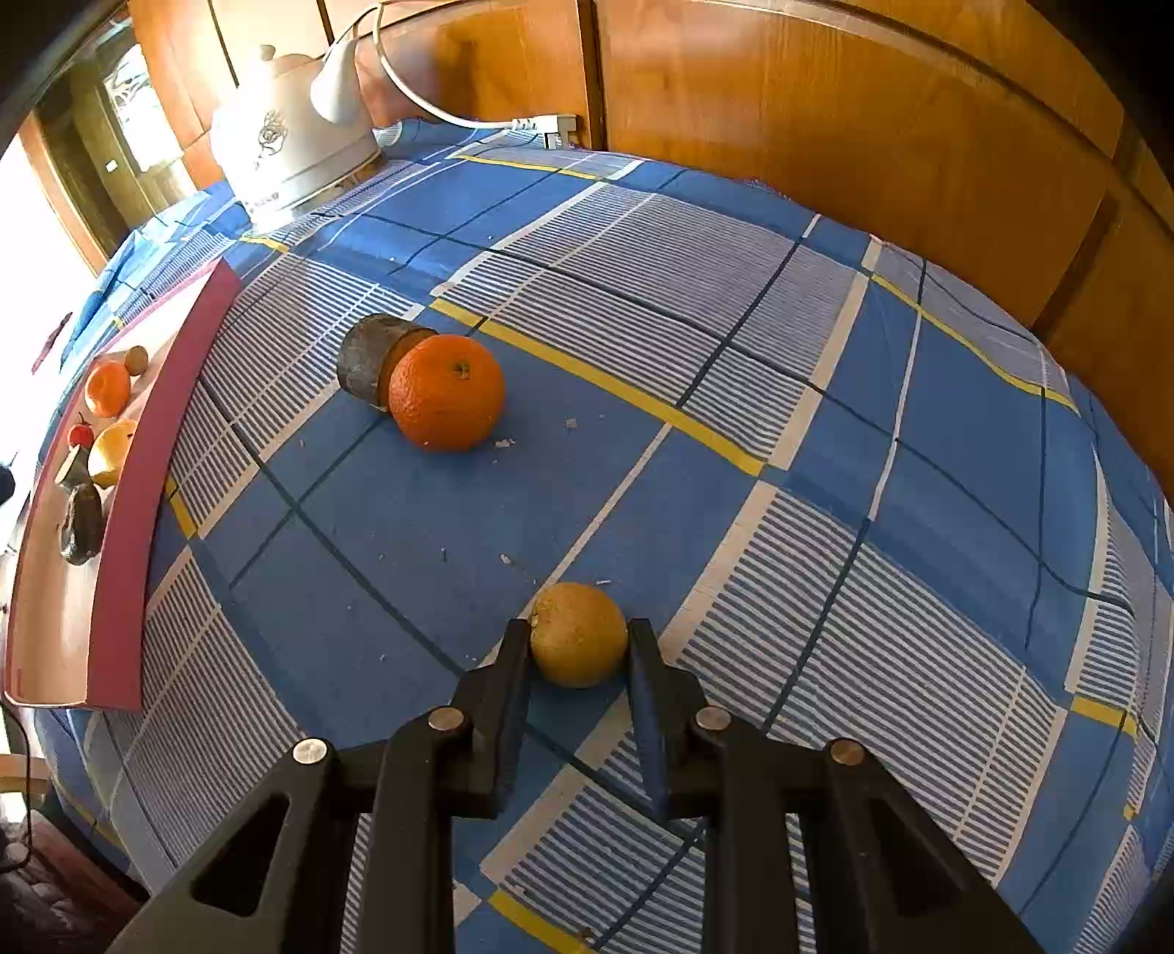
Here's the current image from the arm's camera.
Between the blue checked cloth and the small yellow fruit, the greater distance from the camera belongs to the blue checked cloth.
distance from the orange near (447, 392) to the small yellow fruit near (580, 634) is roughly 8.1 centimeters
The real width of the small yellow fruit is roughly 2.3 centimeters.
